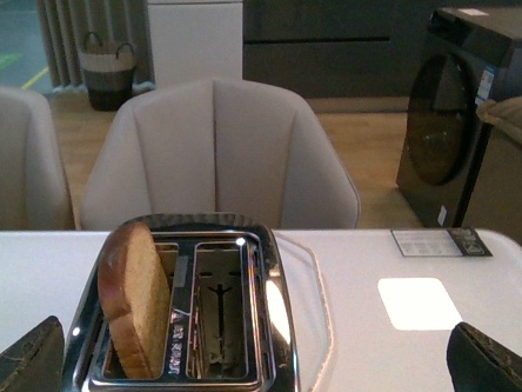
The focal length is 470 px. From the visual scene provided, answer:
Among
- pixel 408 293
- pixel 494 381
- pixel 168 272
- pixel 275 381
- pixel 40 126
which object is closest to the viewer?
pixel 494 381

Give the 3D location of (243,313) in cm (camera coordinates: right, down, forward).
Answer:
(-1.2, 8.3, 32.6)

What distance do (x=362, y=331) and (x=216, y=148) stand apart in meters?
0.484

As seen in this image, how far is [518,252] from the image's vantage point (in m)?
0.742

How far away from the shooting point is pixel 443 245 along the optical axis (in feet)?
2.443

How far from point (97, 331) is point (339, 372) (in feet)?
1.009

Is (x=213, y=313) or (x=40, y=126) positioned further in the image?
(x=40, y=126)

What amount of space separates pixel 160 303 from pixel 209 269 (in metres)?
0.062

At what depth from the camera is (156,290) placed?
0.361 meters

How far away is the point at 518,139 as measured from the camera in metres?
1.525

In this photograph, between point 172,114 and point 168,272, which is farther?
point 172,114

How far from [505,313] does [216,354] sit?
399 mm

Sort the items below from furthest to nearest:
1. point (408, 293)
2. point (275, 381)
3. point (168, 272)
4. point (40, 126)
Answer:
1. point (40, 126)
2. point (408, 293)
3. point (168, 272)
4. point (275, 381)

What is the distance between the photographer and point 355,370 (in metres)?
0.522

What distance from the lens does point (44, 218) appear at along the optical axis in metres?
0.844

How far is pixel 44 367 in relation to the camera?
8.3 cm

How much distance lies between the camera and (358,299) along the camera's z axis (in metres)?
0.626

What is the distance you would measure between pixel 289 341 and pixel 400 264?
435mm

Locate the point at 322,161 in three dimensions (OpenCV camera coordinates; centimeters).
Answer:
(11.1, -6.1, 87.6)

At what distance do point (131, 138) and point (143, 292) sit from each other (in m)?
0.583

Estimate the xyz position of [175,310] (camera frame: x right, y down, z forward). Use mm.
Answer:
(-61, 81, 324)

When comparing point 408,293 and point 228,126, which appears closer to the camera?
point 408,293

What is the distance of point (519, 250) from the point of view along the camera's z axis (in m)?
0.746
